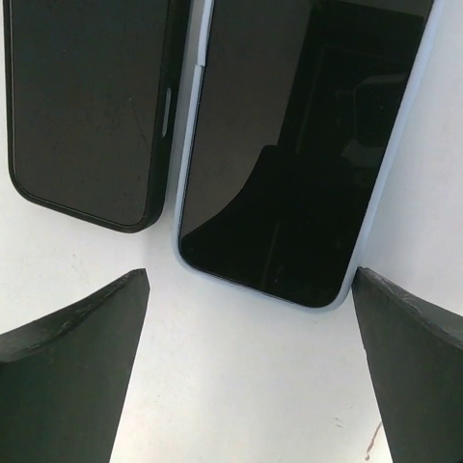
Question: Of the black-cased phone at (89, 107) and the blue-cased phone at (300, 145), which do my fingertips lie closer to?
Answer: Should be the blue-cased phone.

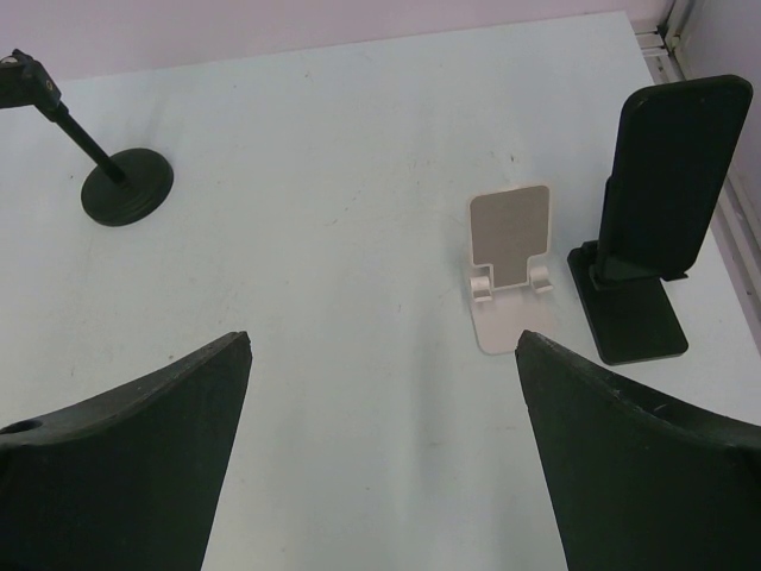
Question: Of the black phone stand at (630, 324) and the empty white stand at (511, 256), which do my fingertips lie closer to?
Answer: Should be the empty white stand.

